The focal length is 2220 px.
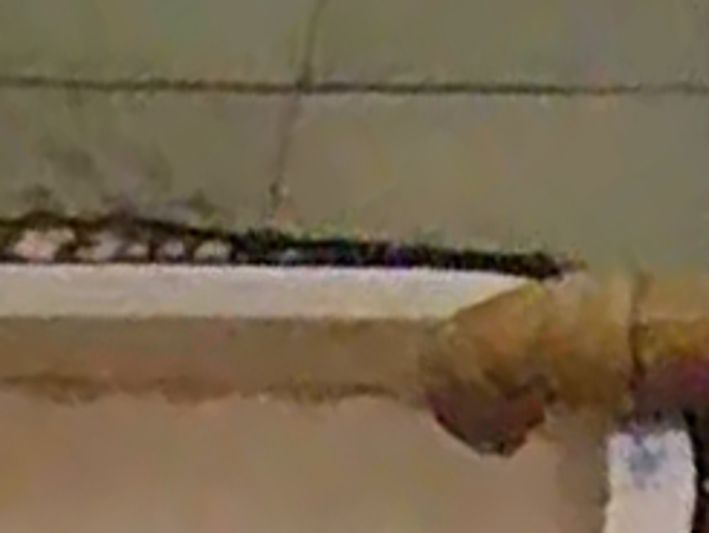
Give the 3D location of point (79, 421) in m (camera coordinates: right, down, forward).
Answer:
(-0.126, 0.071, 1.014)

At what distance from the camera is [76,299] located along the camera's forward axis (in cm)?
99.6

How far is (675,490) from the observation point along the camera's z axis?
2.765 ft

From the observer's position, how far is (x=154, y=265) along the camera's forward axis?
0.99 meters

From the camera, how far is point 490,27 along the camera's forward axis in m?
1.38

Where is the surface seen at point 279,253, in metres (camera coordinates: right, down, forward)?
(-0.034, -0.006, 0.993)

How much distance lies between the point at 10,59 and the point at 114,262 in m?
0.18

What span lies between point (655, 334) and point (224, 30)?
43.5cm

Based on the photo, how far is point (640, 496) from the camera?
0.84 meters

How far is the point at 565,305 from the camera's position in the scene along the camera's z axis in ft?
2.91

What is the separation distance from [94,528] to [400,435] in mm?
160

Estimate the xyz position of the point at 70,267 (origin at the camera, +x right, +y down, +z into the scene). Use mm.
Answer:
(-128, 1, 995)

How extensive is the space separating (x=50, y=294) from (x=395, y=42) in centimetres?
37.3

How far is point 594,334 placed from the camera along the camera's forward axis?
2.884 feet

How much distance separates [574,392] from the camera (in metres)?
0.89

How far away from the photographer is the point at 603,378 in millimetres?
879

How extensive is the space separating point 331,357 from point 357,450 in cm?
4.5
